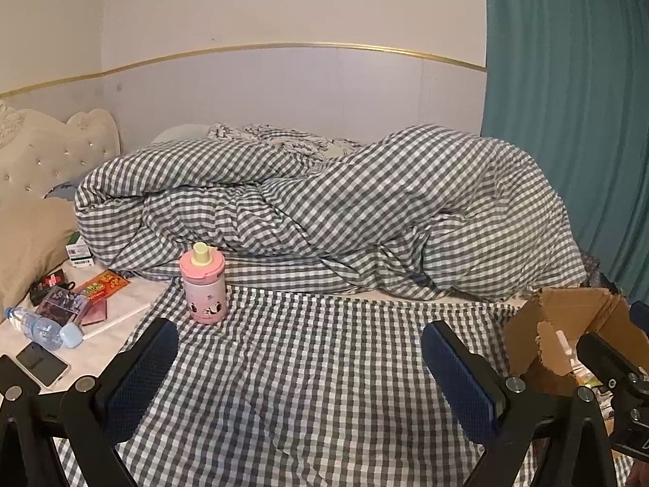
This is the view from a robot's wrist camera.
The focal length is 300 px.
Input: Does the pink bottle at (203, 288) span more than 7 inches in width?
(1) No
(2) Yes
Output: (1)
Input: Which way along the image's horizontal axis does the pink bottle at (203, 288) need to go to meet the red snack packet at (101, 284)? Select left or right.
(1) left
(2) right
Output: (1)
